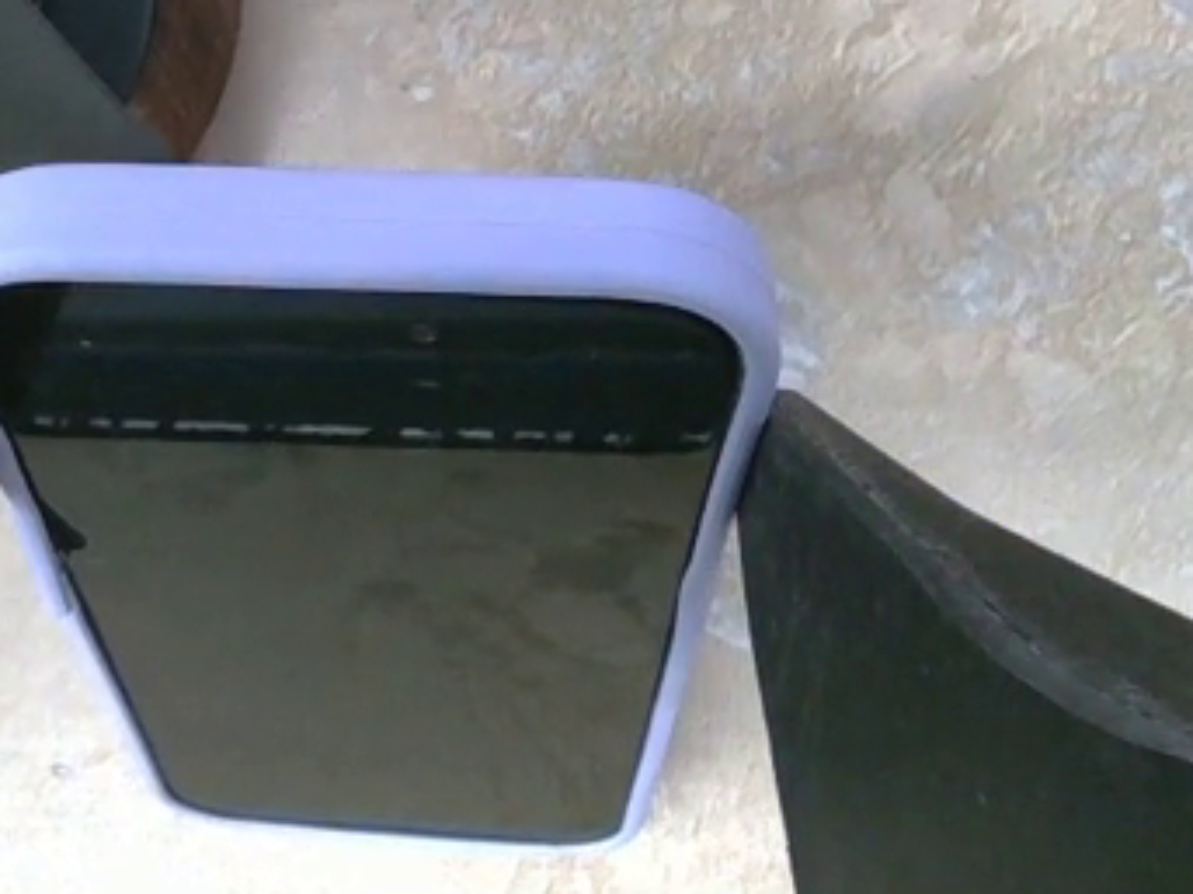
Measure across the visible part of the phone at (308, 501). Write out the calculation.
True span ≈ 6.9 cm
Endpoints: (10, 488), (726, 521)
Span in the image = √((726 − 10)² + (521 − 488)²) = 717 px
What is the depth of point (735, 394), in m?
0.128
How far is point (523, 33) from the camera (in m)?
0.239
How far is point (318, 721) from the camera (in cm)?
18.9
